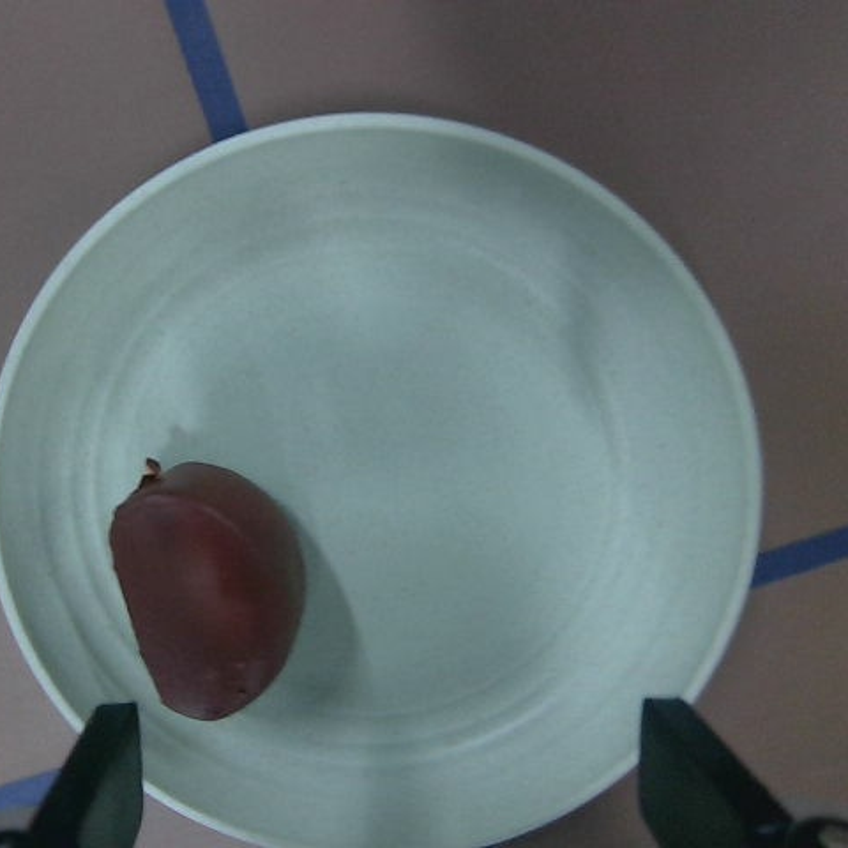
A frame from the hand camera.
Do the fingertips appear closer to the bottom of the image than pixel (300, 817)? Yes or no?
No
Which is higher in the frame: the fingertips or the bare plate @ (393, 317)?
The bare plate @ (393, 317)
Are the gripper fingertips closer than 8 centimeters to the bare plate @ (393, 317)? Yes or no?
No
